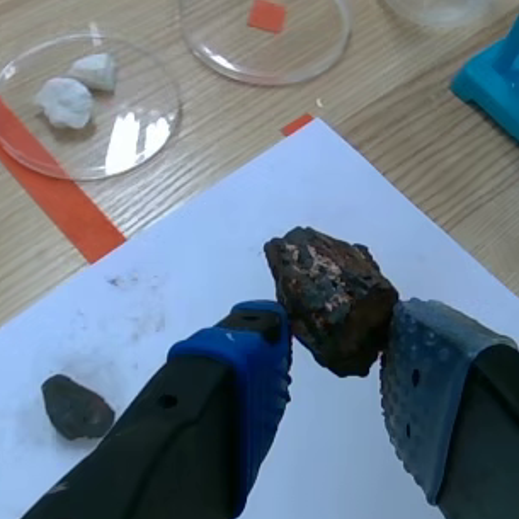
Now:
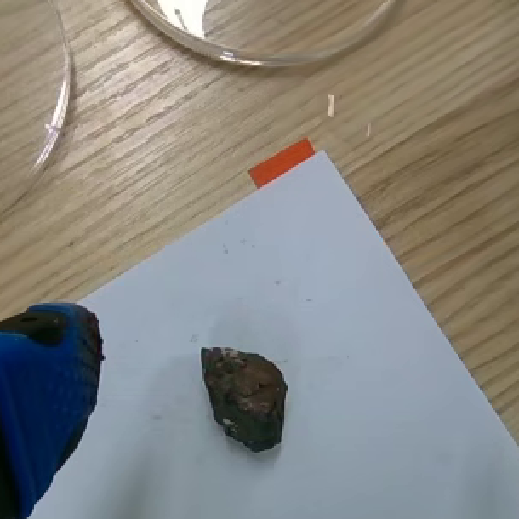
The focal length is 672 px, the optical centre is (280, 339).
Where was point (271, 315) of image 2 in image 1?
[305, 195]
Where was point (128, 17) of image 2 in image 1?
[203, 69]
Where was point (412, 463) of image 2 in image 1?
[401, 262]
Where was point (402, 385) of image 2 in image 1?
[386, 223]
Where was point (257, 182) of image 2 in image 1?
[285, 134]
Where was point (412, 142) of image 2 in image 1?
[365, 110]
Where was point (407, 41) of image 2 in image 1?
[352, 67]
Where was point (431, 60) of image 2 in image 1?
[367, 74]
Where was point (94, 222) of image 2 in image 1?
[200, 159]
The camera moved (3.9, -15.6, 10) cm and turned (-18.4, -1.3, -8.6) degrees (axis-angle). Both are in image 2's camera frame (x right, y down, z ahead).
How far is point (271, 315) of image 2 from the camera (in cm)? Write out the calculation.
In image 1: (305, 195)
Lens distortion: small
With the camera's turn undone = (305, 195) rotated by (18.4, 1.3, 8.6) degrees = (367, -49)
Disparity in y = -49 − 315 = -364 px
Pixels from centre = -49 − 339 = -388 px
Depth = (focal length × move down − pixels from centre × move ahead) ÷ disparity = (672 × (-15.6) − (-388) × 10) ÷ (-364) = (-10483.2 − (-3880)) ÷ (-364) = -6603.2 ÷ (-364) = 18.1 cm
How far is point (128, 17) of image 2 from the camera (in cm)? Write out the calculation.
In image 1: (203, 69)
Lens distortion: small
With the camera's turn undone = (203, 69) rotated by (18.4, 1.3, 8.6) degrees = (272, -239)
Disparity in y = -239 − 17 = -256 px
Pixels from centre = -239 − 339 = -578 px
Depth = (focal length × move down − pixels from centre × move ahead) ÷ disparity = (672 × (-15.6) − (-578) × 10) ÷ (-256) = (-10483.2 − (-5780)) ÷ (-256) = -4703.2 ÷ (-256) = 18.4 cm
